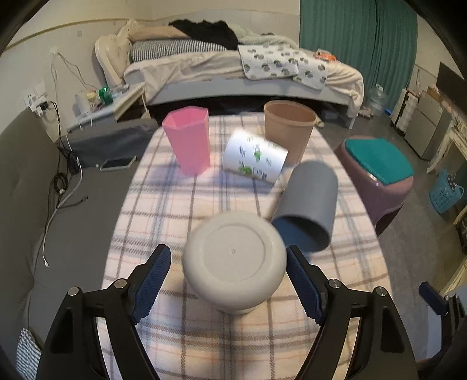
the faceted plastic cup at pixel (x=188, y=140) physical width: 58 mm
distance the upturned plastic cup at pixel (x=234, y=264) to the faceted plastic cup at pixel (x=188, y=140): 192 mm
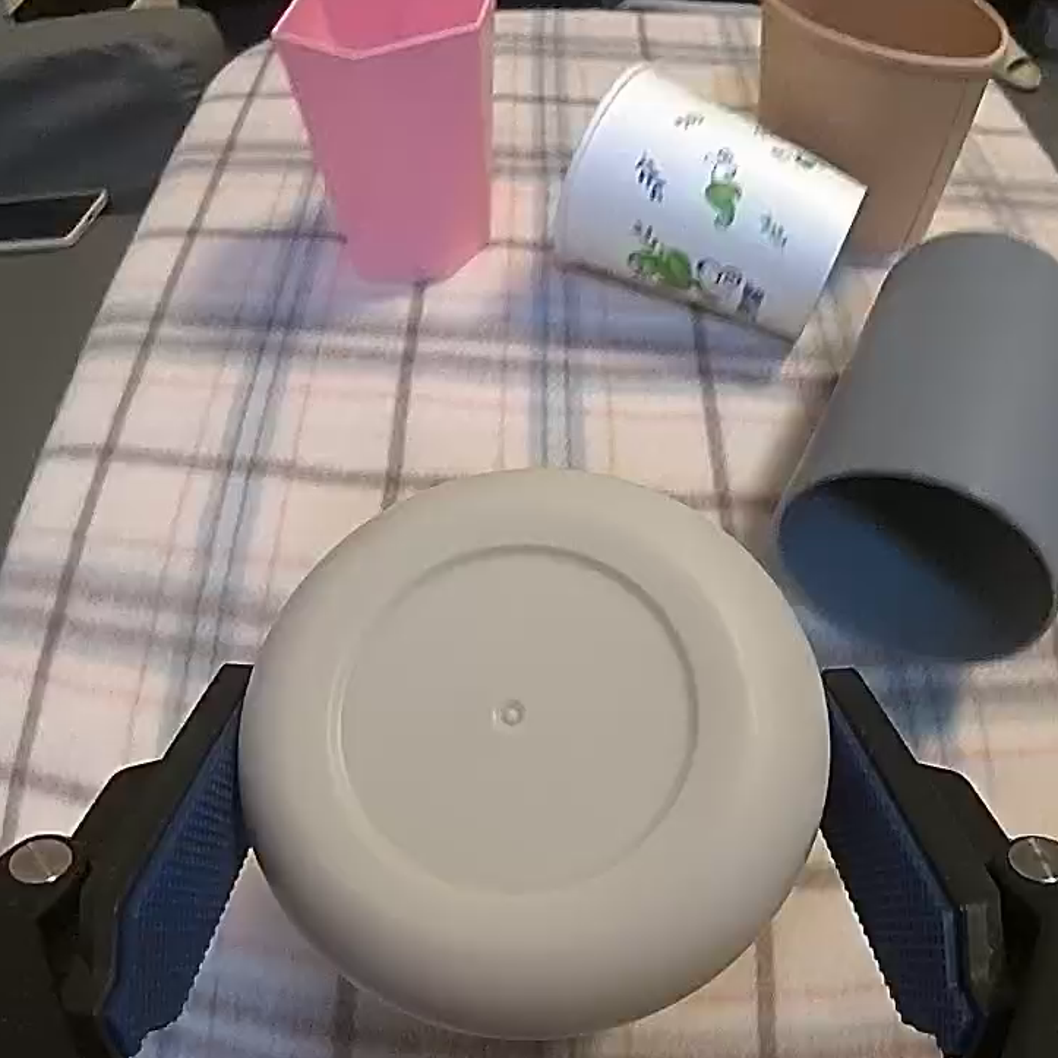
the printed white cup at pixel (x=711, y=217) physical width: 83 mm
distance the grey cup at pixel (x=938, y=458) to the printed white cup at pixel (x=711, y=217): 110 mm
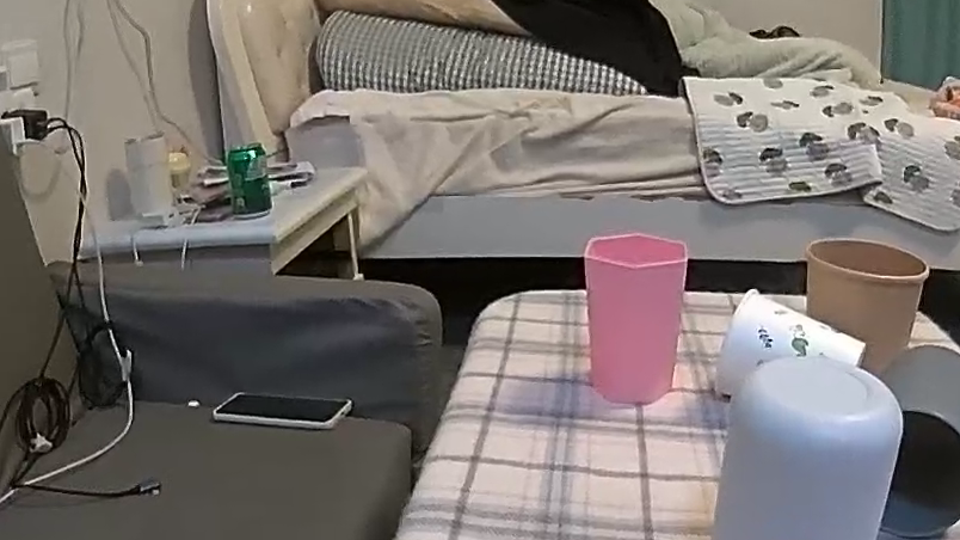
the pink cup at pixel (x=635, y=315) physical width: 58 mm
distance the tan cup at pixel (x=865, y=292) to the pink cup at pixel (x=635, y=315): 151 mm
